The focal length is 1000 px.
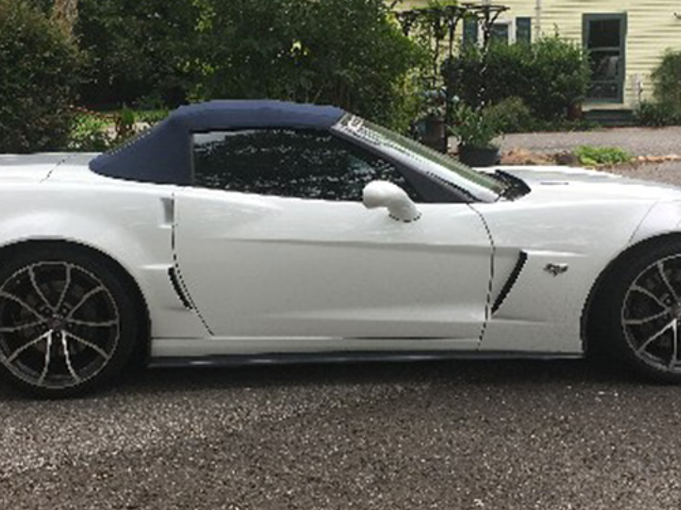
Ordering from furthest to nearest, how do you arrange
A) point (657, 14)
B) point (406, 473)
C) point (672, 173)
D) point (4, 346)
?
1. point (657, 14)
2. point (672, 173)
3. point (4, 346)
4. point (406, 473)

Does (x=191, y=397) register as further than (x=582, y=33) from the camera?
No

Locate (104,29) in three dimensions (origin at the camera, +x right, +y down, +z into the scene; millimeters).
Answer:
(-6509, -6230, 27538)

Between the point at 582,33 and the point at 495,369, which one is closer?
the point at 495,369

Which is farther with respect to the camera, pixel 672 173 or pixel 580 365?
pixel 672 173

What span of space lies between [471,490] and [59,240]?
2.11m

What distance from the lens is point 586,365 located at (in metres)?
4.86

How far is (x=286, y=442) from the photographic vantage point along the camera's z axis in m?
3.97

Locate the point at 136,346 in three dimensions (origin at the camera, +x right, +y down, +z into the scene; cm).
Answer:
(-92, 41, 453)

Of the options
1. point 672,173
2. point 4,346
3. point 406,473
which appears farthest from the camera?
point 672,173

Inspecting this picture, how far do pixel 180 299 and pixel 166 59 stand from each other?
751cm

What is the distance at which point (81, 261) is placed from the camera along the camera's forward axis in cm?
439

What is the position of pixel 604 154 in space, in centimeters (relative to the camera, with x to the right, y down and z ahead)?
(404, -155, 1530)

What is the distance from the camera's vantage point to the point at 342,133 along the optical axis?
460 cm

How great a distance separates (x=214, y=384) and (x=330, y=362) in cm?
57

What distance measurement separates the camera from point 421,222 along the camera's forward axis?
4.45 metres

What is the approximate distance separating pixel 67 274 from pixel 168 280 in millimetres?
440

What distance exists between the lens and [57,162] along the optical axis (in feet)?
16.5

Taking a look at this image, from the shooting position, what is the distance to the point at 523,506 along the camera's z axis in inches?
133

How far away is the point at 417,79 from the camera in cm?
1270

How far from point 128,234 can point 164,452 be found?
1.04 m

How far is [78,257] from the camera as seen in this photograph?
14.4 ft

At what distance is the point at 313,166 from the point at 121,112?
7.42m
